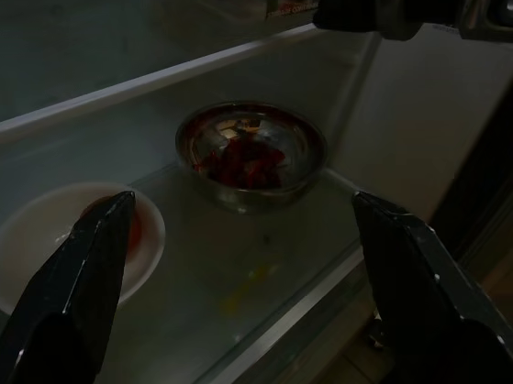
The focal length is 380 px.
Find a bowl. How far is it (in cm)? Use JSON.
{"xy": [207, 131], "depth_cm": 48.8}
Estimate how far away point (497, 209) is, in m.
0.406
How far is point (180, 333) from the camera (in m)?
0.382
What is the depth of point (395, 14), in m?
0.184
